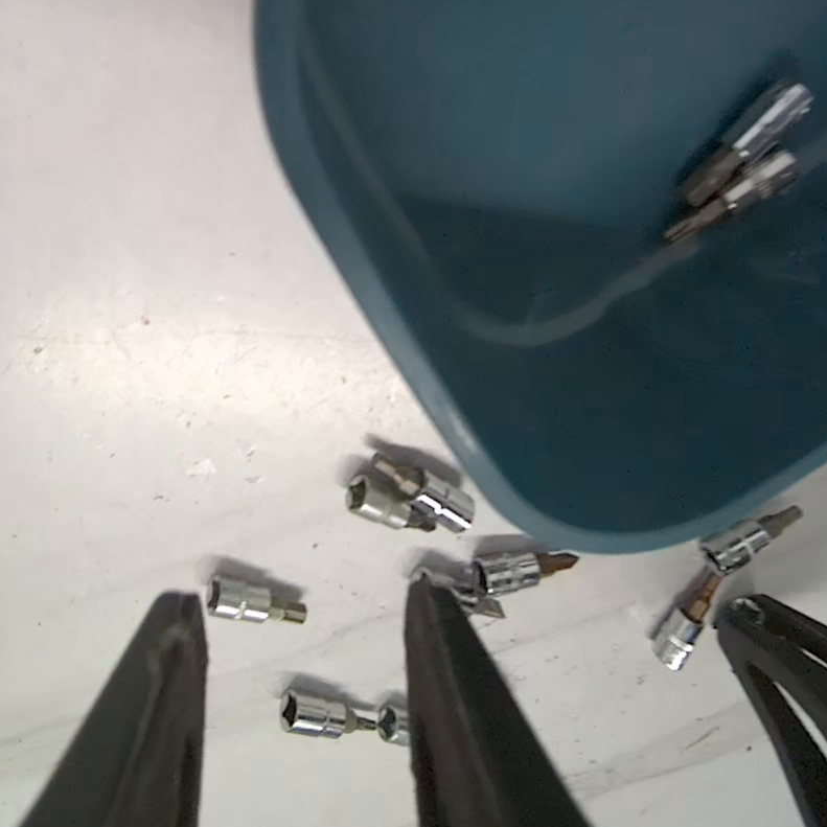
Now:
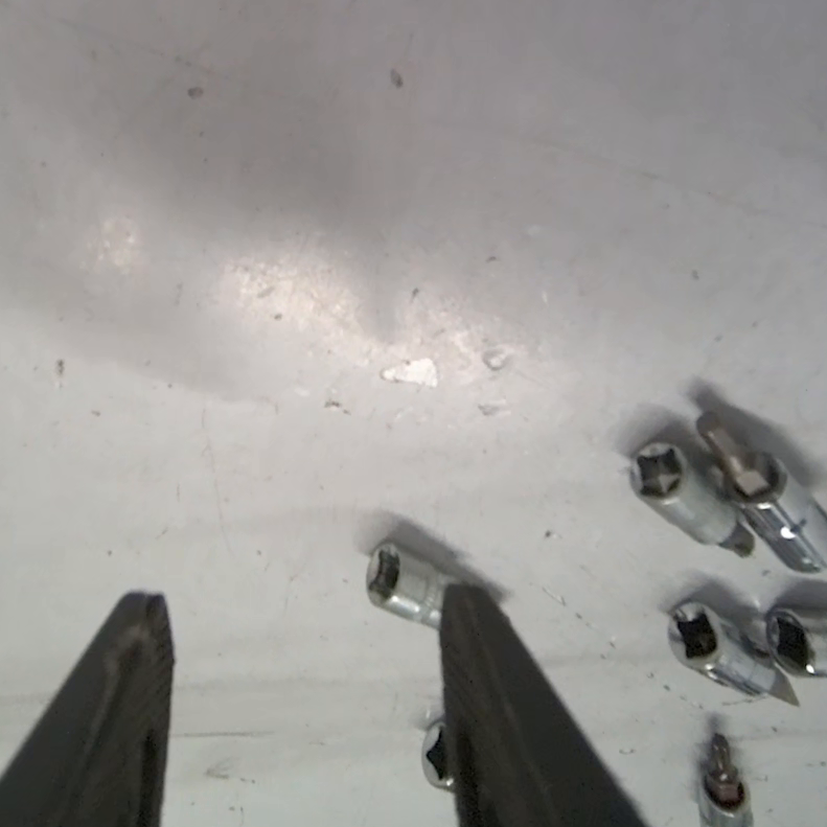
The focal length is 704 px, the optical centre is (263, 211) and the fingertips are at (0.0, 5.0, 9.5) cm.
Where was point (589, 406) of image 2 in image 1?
[312, 463]
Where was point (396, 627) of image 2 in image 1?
[241, 629]
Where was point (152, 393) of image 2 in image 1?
[46, 516]
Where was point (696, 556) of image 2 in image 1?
[409, 537]
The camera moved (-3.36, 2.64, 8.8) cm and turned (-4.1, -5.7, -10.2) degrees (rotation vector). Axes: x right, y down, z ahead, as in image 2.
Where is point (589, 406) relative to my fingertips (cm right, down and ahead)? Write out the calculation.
In image 1: (312, 463)
Lens distortion: small
Without the rotation = (312, 463) rotated by (4.1, 5.7, 10.2) degrees = (340, 420)
Disparity in x = 340 - 589 = -249 px
Pixels from centre = 340 - 263 = 77 px
Depth = (focal length * move right - pixels from centre * move ahead) / disparity = (704 * (-3.36) - 77 * 8.8) / (-249) = (-2365.44 - 677.6) / (-249) = -3043.04 / (-249) = 12.2 cm
Right of the camera: about 5.6 cm
Down from the camera: about 3.2 cm
From the fingertips = (right, down, depth) - fingertips = (5.6, 3.2, 12.2) - (0.0, 5.0, 9.5) = (5.6, -1.8, 2.7) cm
Between the fingers? no
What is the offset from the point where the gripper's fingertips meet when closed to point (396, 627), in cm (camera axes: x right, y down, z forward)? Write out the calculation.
In image 1: (241, 629)
Lens distortion: small
Without the rotation = (241, 629) rotated by (4.1, 5.7, 10.2) degrees = (244, 559)
Disparity in x = 244 - 396 = -152 px
Pixels from centre = 244 - 263 = -19 px
Depth = (focal length * move right - pixels from centre * move ahead) / disparity = (704 * (-3.36) - (-19) * 8.8) / (-152) = (-2365.44 - (-167.2)) / (-152) = -2198.24 / (-152) = 14.5 cm
Right of the camera: about 2.7 cm
Down from the camera: about 8.0 cm
From the fingertips = (right, down, depth) - fingertips = (2.7, 8.0, 14.5) - (0.0, 5.0, 9.5) = (2.7, 3.0, 5.0) cm
Between the fingers? no
